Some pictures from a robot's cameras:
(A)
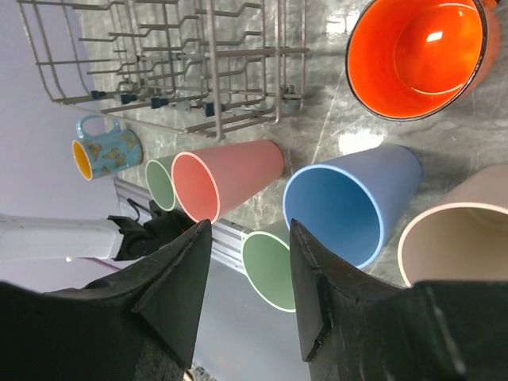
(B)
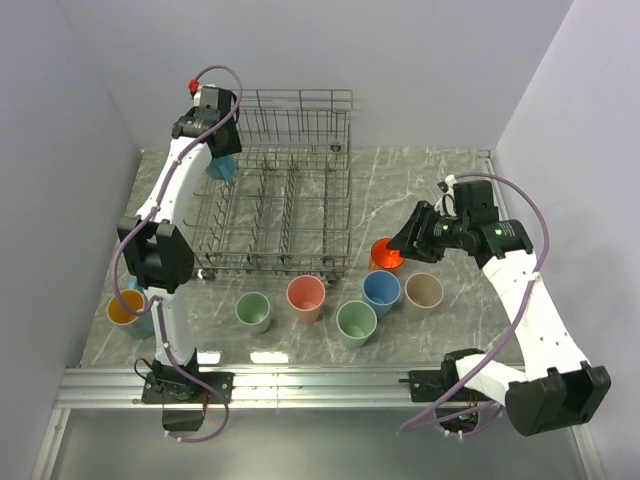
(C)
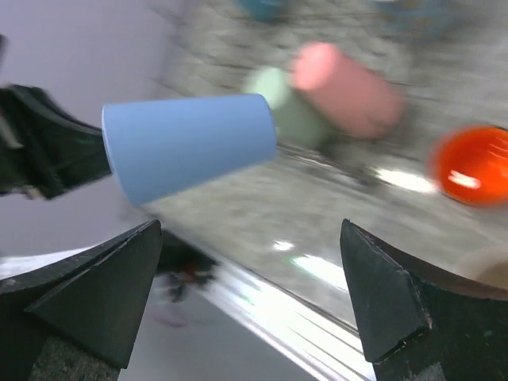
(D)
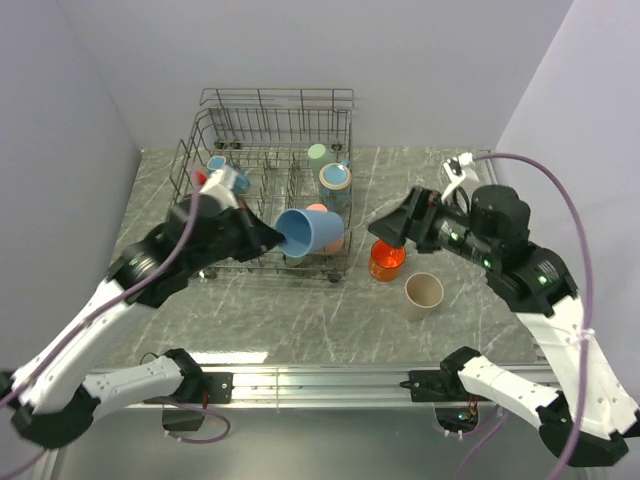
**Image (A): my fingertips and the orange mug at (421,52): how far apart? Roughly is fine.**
23 centimeters

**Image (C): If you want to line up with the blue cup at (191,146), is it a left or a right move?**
left

